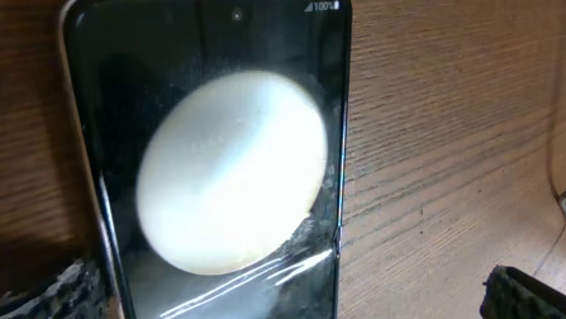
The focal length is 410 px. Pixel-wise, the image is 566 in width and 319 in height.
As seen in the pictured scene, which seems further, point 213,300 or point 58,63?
point 213,300

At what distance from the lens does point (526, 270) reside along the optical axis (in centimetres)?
29.8

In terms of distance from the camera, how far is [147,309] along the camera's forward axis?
3.95 inches

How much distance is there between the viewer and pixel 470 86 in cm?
17.0

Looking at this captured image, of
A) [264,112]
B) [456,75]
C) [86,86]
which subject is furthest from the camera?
[456,75]

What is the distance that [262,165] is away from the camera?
0.104m

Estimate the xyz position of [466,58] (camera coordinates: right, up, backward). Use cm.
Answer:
(7.5, 4.1, -16.2)

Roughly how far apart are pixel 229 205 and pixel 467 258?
17.5 centimetres

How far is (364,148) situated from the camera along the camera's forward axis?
14.2cm

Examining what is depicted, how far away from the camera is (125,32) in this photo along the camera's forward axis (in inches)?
2.98

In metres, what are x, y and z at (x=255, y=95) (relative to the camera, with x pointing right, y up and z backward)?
(-0.006, 0.015, -0.096)

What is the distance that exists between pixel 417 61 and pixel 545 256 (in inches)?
10.20

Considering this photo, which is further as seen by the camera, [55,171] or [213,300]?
[213,300]

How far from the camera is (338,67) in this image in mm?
108

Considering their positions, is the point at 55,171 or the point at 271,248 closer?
the point at 55,171

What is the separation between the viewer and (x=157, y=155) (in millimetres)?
87

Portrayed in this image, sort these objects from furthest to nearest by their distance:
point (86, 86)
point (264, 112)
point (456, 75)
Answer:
point (456, 75) → point (264, 112) → point (86, 86)

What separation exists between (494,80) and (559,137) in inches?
4.36

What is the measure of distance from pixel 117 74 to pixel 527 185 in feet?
0.819

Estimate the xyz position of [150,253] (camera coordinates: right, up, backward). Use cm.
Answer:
(-3.0, -2.1, -9.5)

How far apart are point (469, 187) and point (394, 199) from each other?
6.0cm

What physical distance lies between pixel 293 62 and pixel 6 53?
0.189 feet

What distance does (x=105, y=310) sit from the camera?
0.333 feet
